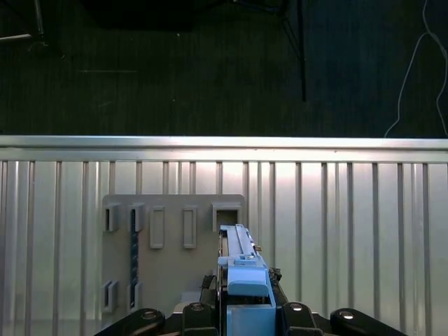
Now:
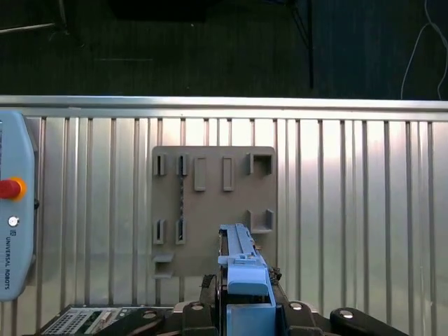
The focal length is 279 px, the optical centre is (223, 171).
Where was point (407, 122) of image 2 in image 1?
[399, 163]
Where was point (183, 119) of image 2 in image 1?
[139, 162]
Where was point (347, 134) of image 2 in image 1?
[330, 178]
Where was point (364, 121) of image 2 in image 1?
[349, 163]
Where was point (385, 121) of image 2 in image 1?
[373, 163]
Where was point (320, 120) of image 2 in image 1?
[299, 162]
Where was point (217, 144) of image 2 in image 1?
[178, 192]
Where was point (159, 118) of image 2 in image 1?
[112, 161]
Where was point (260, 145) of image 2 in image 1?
[228, 194]
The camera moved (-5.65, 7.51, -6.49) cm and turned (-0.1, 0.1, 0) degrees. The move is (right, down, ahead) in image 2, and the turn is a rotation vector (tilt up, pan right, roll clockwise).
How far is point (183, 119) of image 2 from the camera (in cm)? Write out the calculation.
Same point in image 1: (139, 162)
Lens distortion: small
Without the rotation = (139, 162) rotated by (0.1, -0.1, 0) degrees = (138, 162)
Disparity in x = 138 - 183 = -45 px
Pixels from centre = 138 - 223 = -85 px
Depth = (focal length × move right - pixels from centre × move ahead) / disparity = (279 × (-5.65) - (-85) × (-6.49)) / (-45) = (-1576.35 - 551.65) / (-45) = -2128 / (-45) = 47.3 cm
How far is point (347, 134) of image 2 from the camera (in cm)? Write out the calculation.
Same point in image 1: (330, 178)
Lens distortion: small
Without the rotation = (330, 178) rotated by (0.1, -0.1, 0) degrees = (329, 178)
Disparity in y = 178 - 134 = 44 px
Pixels from centre = 178 - 171 = 7 px
Depth = (focal length × move down - pixels from centre × move ahead) / disparity = (279 × 7.51 - 7 × (-6.49)) / 44 = (2095.29 - (-45.43)) / 44 = 2140.72 / 44 = 48.7 cm
